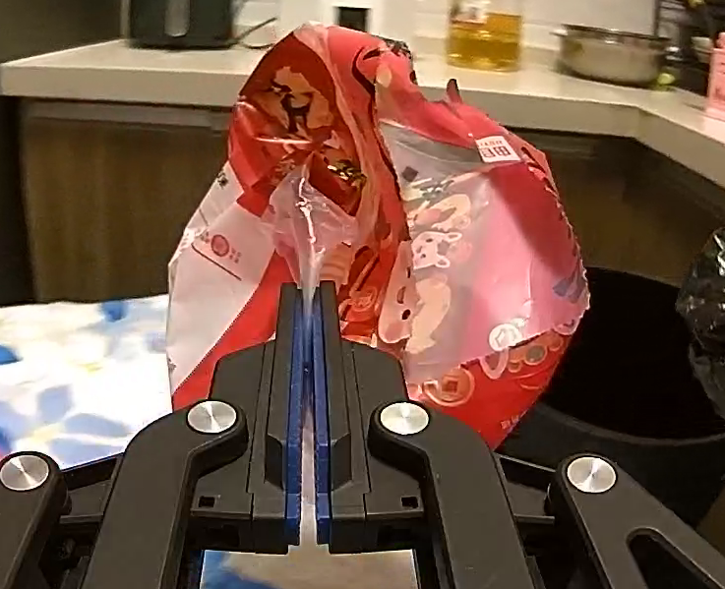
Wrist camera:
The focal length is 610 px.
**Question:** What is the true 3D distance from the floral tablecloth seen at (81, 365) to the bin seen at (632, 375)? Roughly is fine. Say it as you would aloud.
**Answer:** forty-four centimetres

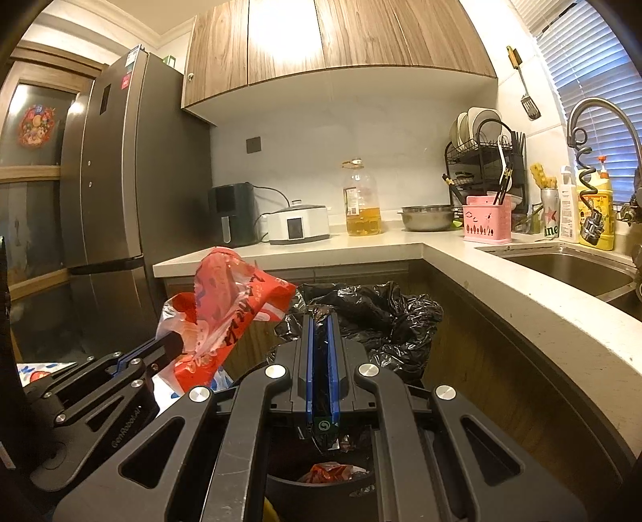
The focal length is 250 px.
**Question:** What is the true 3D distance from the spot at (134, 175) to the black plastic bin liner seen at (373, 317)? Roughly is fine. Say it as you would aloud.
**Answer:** ninety-nine centimetres

